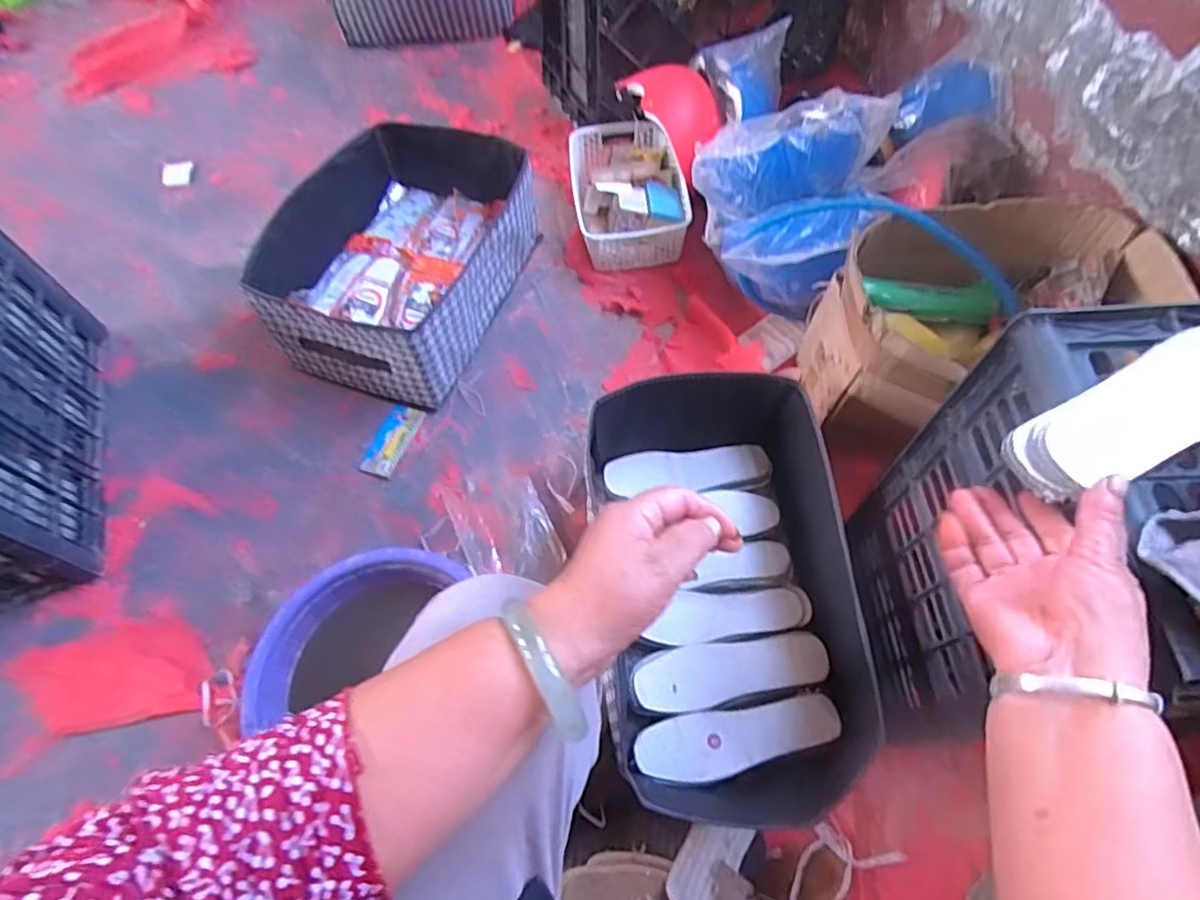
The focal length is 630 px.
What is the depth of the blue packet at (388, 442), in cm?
98.2
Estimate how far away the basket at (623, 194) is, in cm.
117.6
